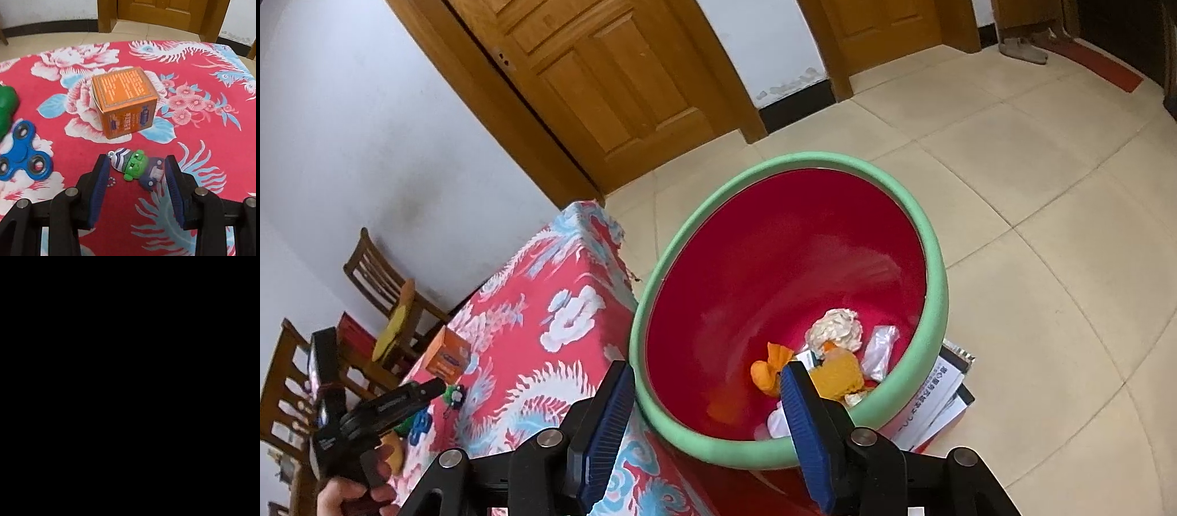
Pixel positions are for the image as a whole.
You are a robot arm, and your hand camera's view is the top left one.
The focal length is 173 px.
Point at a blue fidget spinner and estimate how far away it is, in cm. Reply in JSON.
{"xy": [22, 156], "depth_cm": 13.5}
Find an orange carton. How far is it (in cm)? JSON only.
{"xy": [125, 102], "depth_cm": 13.4}
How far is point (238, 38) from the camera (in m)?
1.182
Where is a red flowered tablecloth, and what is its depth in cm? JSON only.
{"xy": [211, 132], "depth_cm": 17.5}
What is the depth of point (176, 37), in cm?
134.2
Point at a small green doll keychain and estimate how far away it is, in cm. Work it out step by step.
Pixel: (137, 166)
Edges: (127, 181), (142, 149)
Size in the image = √((142 - 127)² + (181 - 149)²) = 35 px
True size ≈ 2.9 cm
Distance from the camera = focal length · true size / size in the image = 173 · 2.9 / 35 = 14.3 cm
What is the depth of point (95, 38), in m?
1.259
